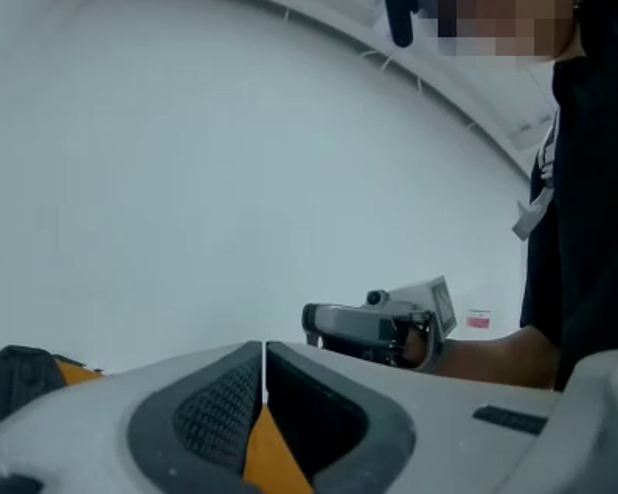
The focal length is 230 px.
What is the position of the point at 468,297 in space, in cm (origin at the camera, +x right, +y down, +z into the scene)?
(103.1, 33.2, 141.6)

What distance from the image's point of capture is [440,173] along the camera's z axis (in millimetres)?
1476

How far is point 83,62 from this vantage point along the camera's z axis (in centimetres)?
62.3

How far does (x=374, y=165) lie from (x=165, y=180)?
3.420ft

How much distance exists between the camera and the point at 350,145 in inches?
46.44

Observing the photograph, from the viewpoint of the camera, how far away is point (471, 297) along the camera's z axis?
4.678 ft

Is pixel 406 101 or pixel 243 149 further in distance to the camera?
pixel 406 101

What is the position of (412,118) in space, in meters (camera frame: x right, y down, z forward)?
(0.737, -0.855, 1.452)

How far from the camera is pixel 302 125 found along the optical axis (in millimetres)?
1075

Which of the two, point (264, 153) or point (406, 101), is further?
point (406, 101)

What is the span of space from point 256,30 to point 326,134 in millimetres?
833

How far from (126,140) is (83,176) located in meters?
0.235

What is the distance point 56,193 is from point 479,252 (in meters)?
2.409

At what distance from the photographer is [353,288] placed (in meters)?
1.070

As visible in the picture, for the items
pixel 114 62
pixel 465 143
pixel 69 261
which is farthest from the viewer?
pixel 465 143

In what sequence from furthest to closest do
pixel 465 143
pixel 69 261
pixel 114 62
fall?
pixel 465 143 > pixel 114 62 > pixel 69 261

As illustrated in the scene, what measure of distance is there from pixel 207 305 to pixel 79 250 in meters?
0.533

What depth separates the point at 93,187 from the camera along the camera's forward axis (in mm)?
649

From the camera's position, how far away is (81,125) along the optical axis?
62.9 centimetres

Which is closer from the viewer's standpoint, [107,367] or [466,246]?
[107,367]

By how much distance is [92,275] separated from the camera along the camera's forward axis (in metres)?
0.624

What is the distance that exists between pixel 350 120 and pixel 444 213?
2.711 ft

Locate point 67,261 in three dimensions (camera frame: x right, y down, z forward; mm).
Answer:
(-871, 75, 583)
